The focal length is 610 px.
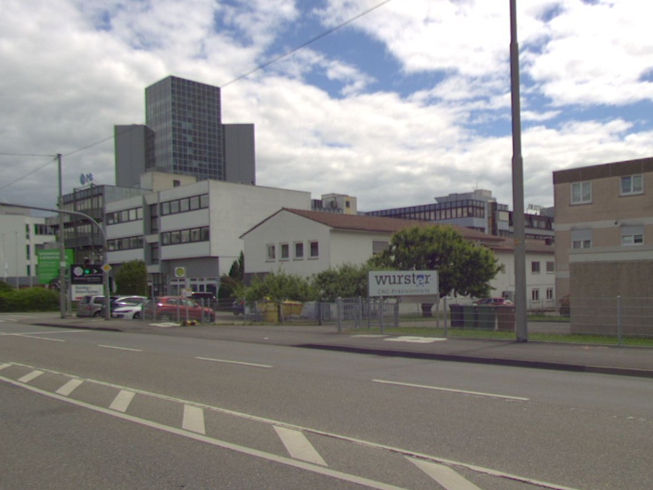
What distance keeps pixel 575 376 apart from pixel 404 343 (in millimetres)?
6217

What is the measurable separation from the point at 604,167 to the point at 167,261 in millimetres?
53570

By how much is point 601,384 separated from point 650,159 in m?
28.4

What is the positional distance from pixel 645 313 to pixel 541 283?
49775 mm

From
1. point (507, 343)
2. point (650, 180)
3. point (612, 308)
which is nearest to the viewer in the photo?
point (507, 343)

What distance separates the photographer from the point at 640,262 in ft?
58.5

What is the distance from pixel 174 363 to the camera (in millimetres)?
14037

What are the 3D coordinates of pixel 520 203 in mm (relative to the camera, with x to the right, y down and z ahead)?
(4795, -999, 14604)

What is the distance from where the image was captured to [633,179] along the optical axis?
33.9 metres

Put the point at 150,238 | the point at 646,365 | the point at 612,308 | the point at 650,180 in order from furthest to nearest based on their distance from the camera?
the point at 150,238 → the point at 650,180 → the point at 612,308 → the point at 646,365

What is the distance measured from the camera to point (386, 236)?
163 ft

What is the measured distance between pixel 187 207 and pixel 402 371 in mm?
65086

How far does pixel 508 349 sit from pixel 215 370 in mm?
6475

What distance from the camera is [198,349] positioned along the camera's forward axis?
18.0 m

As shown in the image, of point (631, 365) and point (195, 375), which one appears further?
point (195, 375)

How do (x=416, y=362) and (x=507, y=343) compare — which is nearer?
(x=416, y=362)

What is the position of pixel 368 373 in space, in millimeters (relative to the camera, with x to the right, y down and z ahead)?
(806, 2351, 11243)

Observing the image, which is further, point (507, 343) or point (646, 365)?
point (507, 343)

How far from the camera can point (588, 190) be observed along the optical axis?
3606 cm

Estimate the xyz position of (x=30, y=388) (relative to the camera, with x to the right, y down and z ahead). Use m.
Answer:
(-4.72, 2.25, 10.18)

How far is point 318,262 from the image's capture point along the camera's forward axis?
151ft

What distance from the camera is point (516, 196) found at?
14.6 m

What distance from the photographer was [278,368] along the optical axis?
12.4 metres
